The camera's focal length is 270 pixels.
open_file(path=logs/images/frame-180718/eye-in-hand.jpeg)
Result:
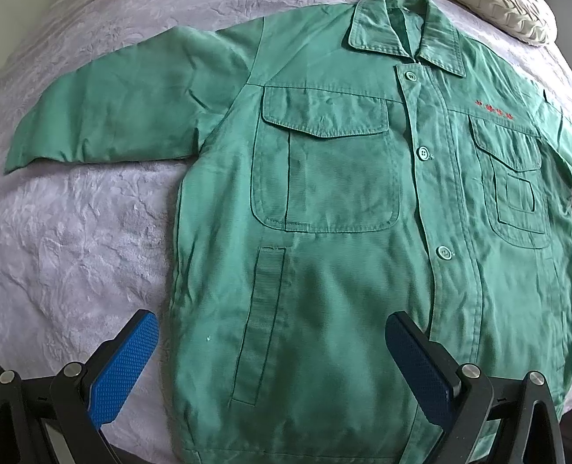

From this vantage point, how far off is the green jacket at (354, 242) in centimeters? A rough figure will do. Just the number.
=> 23
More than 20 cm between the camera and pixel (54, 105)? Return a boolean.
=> true
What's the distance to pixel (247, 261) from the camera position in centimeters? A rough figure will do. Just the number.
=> 23
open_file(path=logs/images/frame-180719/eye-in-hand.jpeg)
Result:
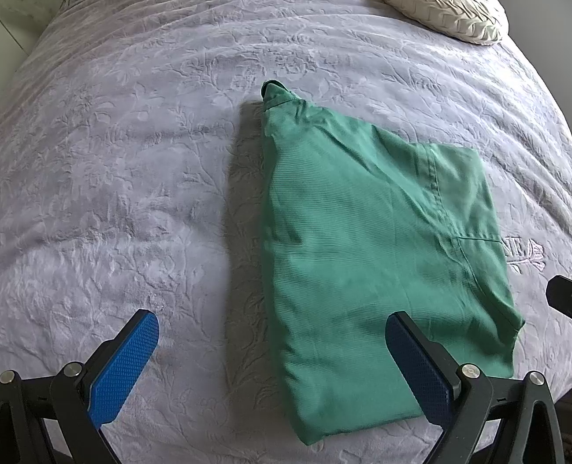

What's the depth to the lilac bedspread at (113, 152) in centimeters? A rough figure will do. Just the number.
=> 33
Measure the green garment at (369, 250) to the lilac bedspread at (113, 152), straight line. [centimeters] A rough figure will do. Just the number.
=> 37
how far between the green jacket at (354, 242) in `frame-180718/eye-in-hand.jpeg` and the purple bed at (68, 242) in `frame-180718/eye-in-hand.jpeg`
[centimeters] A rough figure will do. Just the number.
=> 32
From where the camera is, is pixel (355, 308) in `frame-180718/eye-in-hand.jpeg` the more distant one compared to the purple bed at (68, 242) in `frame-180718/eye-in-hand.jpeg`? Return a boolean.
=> false
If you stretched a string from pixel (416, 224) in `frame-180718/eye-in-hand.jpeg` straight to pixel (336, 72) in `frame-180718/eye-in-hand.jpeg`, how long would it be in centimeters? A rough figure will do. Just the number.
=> 20
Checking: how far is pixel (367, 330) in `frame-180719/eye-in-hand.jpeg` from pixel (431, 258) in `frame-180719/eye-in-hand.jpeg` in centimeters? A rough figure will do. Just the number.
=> 10
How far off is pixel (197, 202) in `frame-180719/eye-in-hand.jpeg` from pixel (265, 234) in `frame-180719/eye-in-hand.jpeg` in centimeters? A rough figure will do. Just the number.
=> 11
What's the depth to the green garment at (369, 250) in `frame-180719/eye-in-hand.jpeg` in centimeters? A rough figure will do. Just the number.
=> 24
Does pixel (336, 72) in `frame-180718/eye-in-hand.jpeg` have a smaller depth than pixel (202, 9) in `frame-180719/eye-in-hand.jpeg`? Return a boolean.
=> true
